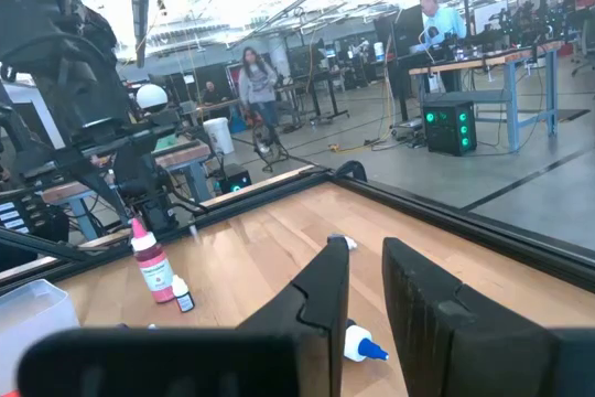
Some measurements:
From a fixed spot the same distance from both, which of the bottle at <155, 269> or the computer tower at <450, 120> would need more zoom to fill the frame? the bottle
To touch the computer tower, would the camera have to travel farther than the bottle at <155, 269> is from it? yes
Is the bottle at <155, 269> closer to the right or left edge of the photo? left
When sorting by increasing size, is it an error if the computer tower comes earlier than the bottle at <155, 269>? yes
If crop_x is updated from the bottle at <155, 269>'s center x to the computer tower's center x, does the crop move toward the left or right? right
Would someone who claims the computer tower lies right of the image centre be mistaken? no
